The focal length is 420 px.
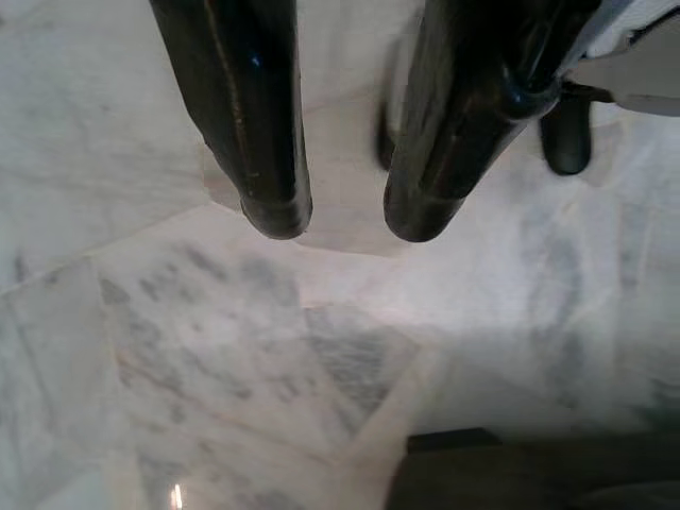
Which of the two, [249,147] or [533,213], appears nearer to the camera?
[249,147]

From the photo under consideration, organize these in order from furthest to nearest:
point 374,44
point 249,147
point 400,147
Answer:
1. point 374,44
2. point 400,147
3. point 249,147

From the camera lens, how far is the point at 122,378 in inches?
26.72

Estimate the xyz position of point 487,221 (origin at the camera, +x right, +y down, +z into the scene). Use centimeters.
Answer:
(21.5, -4.6, 62.6)

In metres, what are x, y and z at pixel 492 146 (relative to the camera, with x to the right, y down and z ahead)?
(0.022, -0.016, 0.063)

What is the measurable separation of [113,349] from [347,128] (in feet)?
1.674

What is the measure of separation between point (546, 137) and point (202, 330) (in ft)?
1.943

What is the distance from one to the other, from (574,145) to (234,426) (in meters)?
0.665

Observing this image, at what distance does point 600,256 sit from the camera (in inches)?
24.50

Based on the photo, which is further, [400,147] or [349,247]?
[349,247]

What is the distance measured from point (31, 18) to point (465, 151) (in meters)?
0.830

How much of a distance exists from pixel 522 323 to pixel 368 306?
235 mm

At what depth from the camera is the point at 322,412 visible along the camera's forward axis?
659mm

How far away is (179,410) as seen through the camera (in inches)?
26.61

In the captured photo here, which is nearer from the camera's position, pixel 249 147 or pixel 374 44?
pixel 249 147

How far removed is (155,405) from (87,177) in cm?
37.7

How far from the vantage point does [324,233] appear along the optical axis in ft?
2.095

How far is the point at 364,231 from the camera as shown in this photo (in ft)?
2.083

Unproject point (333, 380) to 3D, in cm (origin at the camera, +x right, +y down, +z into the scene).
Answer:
(-1.4, 20.0, 65.4)

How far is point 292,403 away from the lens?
2.170 ft

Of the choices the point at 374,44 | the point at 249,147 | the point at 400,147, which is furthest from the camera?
the point at 374,44

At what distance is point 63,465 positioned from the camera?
2.336 feet

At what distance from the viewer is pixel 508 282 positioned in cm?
63.2
